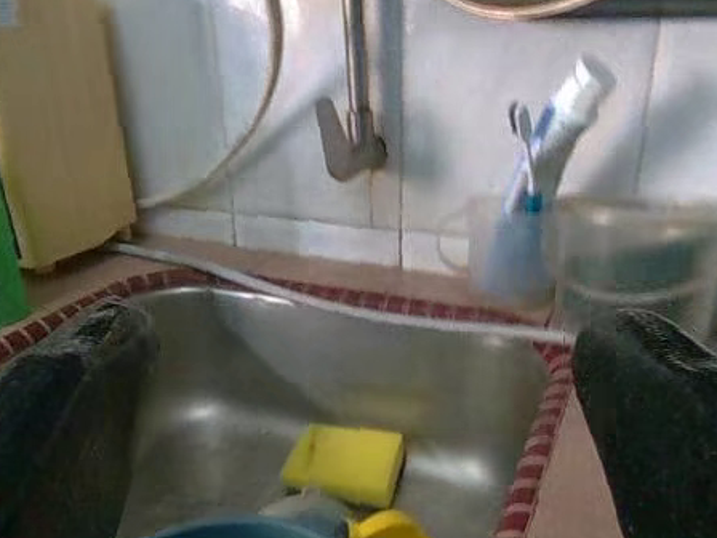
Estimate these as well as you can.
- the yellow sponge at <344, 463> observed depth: 54.0 cm.
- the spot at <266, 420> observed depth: 61.1 cm.
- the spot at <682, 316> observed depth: 41.8 cm.
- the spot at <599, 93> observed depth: 42.0 cm.
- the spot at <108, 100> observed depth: 64.4 cm.
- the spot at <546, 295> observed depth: 49.6 cm.
